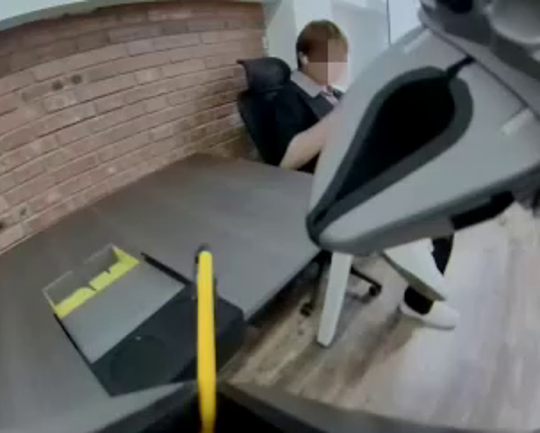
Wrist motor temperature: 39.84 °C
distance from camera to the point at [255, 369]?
Roughly 1.038 m.
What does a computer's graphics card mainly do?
It mainly produces the images that are shown on the screen.
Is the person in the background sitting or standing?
The person is sitting.
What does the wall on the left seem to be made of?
The wall seems to be made of reddish-brown bricks.
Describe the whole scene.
A person sits in a black office chair beside a large dark table in a room with a brick wall and a wood-look floor. A black and grey item with yellow parts lies on the table, and a thin yellow bar stands upright in the foreground. A big grey and black object fills much of the right side.
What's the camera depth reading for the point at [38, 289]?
Roughly 0.471 m.
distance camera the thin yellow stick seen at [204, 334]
Roughly 0.120 m.
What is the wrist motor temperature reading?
The wrist motor temperature is 39.84 °C.
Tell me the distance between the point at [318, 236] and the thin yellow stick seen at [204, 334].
Roughly 0.073 m.
